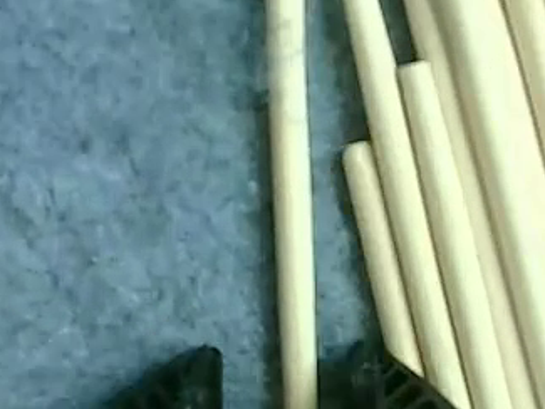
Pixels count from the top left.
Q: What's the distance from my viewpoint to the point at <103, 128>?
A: Close to 0.116 m.
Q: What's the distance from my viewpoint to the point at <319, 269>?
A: Close to 0.118 m.
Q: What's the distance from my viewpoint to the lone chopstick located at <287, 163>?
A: Close to 0.114 m.
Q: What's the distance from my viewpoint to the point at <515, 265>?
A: Close to 0.115 m.
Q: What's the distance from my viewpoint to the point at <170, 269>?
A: Close to 0.118 m.
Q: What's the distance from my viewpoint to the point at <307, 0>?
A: Close to 0.114 m.
